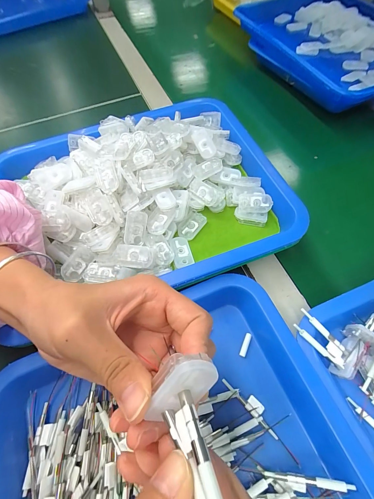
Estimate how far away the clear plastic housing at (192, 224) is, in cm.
28.8
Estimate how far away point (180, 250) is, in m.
0.27
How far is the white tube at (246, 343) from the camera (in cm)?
24.0
